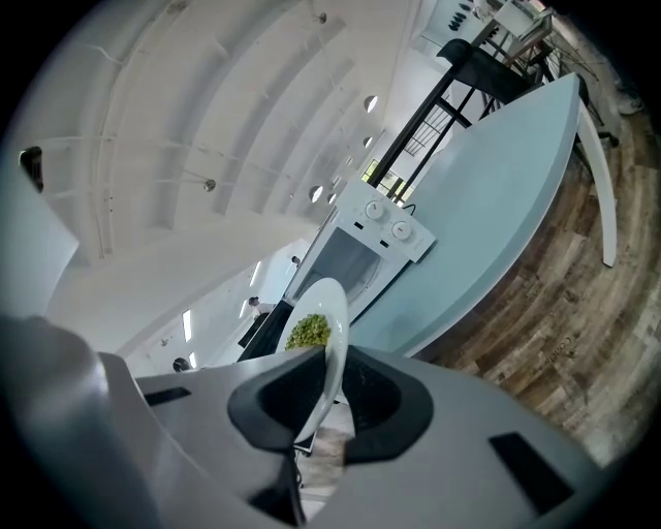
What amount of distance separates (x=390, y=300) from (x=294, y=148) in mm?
4762

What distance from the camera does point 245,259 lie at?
2834 mm

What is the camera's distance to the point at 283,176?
4.02m

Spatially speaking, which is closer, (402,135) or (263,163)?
(402,135)

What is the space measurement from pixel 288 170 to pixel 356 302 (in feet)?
15.72

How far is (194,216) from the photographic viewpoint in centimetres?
238.3

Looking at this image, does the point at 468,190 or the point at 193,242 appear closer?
the point at 468,190

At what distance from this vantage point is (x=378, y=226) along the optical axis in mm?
344

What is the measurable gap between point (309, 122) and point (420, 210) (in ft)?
15.31

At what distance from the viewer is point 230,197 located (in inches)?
119.32

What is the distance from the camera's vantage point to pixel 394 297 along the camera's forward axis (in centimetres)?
39.4

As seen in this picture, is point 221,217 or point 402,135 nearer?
point 402,135

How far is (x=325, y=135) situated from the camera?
4064mm

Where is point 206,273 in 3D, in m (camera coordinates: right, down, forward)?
(-1.959, 0.113, 2.030)

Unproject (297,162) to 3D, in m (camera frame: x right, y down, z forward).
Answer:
(-1.024, -3.078, 4.091)

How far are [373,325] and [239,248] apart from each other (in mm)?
3276

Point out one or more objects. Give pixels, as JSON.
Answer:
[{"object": "plate", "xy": [334, 320]}]

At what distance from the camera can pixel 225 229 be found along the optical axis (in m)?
2.98
